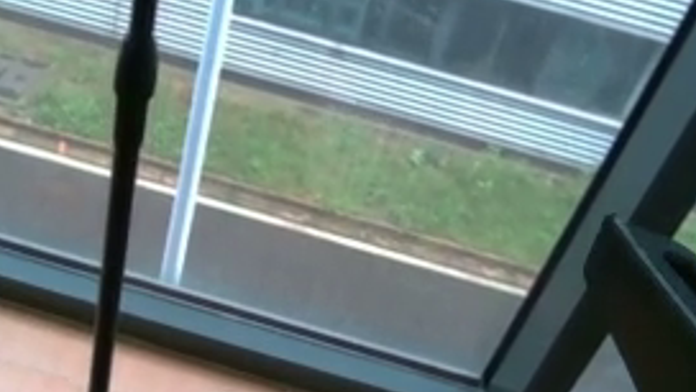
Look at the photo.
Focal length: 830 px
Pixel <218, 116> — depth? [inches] It's 52.4 inches away.
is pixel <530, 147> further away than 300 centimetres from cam no
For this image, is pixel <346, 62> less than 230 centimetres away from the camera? yes
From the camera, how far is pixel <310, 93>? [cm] The camera is 129.8 centimetres from pixel <310, 93>.
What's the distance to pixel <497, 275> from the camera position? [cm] I'd say 145.0 centimetres.
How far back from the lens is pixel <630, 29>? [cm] Depth: 122.5 centimetres.
